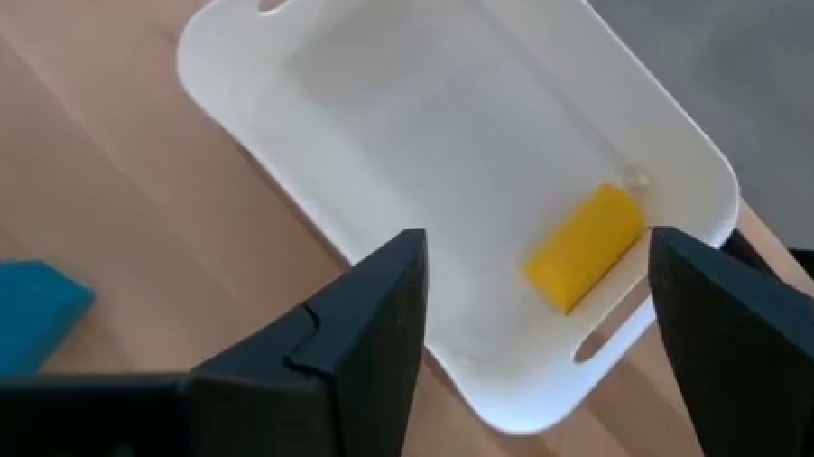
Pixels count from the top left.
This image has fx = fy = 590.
Shift the hand to face the blue bar block: how much over and up or down?
A) 7.7 inches right, then 3.4 inches up B) 7.7 inches left, then 3.4 inches up C) 7.7 inches right, then 3.4 inches down D) 7.7 inches left, then 3.4 inches down

D

is it lined up with the white plastic bin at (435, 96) within 0.9 inches or not
A) No B) Yes

A

How far away along the pointing direction is the white plastic bin from the gripper fingertips?
A) 25.6 inches B) 17.1 inches C) 7.7 inches D) 11.5 inches

C

